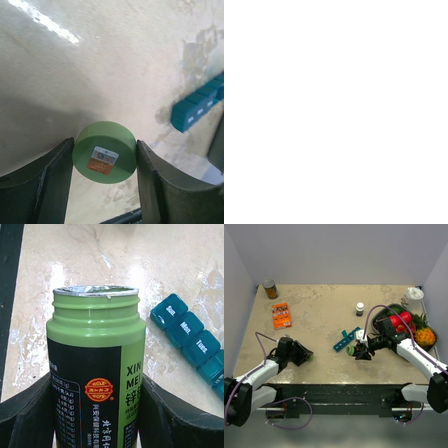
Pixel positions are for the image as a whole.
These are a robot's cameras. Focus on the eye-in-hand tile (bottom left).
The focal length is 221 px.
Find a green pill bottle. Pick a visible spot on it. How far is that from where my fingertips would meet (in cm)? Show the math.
Where the fingertips would meet: pixel (96, 376), depth ≈ 14.9 cm
Green pill bottle: pixel (96, 396), depth ≈ 9.8 cm
Ahead = object depth - fingertip depth = 9.8 - 14.9 = -5.1 cm
Right of the fingertips ≈ 0.0 cm
Down from the fingertips ≈ 0.3 cm
Straight-line distance = √(ahead² + right² + down²) = √((-5.1)² + 0.0² + 0.3²) = 5.1 cm
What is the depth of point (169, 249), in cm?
30.0
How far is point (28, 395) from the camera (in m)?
0.098
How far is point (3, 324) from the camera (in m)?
0.286
